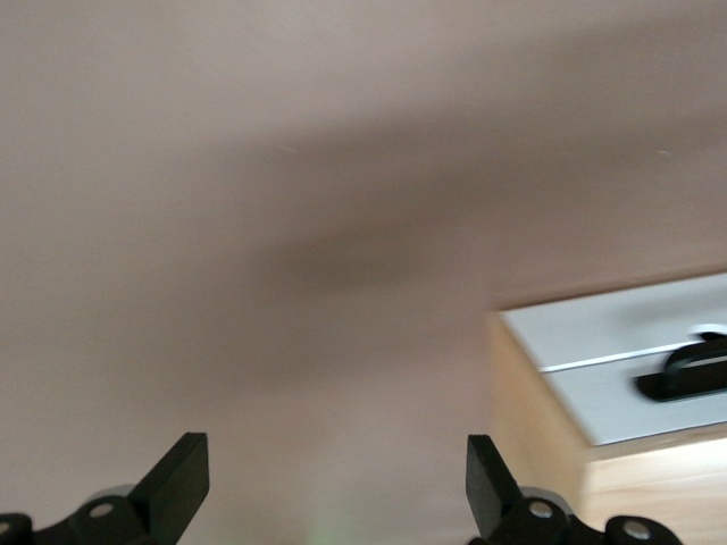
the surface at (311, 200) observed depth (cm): 40
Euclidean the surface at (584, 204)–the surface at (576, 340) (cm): 14
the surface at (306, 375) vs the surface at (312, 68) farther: surface at (306, 375)
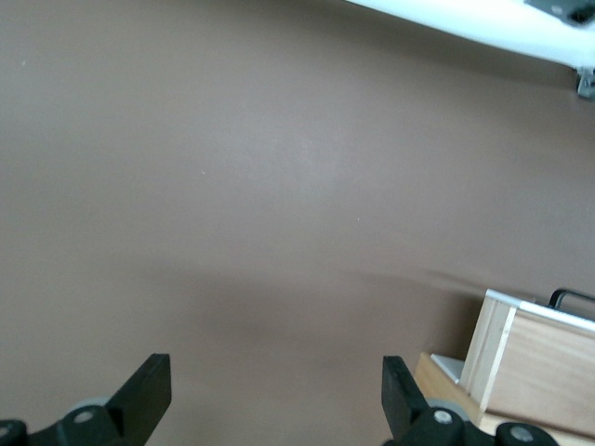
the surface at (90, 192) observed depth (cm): 61
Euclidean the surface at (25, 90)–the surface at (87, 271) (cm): 32
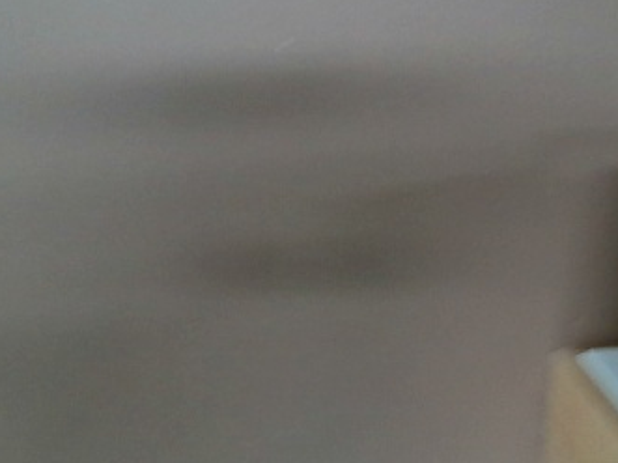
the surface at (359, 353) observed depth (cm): 47
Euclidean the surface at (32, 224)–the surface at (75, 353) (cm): 9
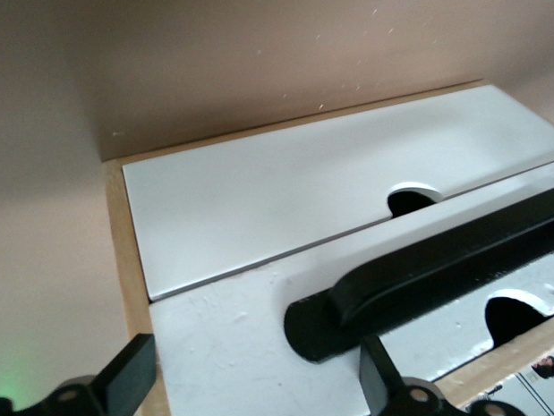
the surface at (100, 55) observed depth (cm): 18
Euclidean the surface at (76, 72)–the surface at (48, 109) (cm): 3
